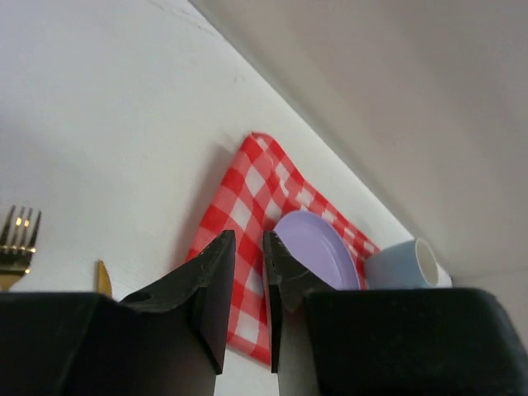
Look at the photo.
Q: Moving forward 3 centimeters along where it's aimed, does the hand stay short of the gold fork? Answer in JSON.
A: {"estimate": true}
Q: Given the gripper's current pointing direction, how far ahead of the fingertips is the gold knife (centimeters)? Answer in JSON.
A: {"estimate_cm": 4.3}
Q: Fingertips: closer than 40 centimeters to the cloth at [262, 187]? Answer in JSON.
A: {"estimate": true}
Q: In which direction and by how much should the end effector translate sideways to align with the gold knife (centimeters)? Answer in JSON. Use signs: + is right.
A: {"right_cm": -13.6}
